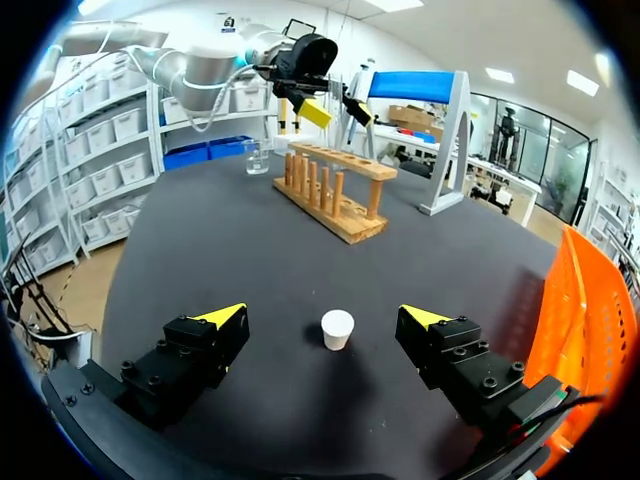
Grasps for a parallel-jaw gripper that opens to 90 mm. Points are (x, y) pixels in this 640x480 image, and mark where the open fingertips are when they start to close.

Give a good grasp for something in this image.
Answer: [[306, 332], [364, 339]]

